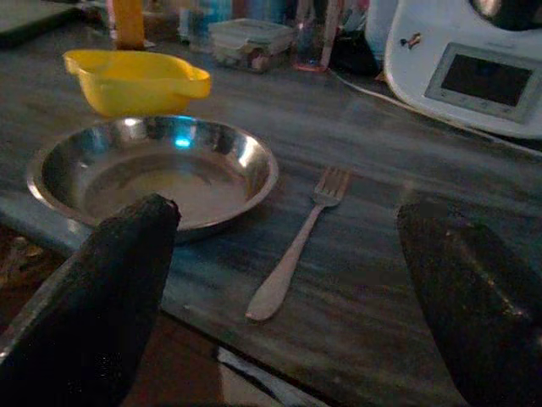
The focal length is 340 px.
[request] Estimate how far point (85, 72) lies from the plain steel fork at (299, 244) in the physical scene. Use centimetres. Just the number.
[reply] 24
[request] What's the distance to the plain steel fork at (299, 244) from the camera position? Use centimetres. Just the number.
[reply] 21
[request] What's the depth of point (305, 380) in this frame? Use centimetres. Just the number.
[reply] 15
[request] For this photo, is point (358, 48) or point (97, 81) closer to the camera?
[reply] point (97, 81)
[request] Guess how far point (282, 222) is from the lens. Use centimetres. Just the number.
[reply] 23
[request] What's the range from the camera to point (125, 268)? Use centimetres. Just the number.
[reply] 7
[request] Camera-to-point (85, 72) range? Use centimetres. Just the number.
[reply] 29
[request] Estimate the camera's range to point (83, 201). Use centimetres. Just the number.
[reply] 22
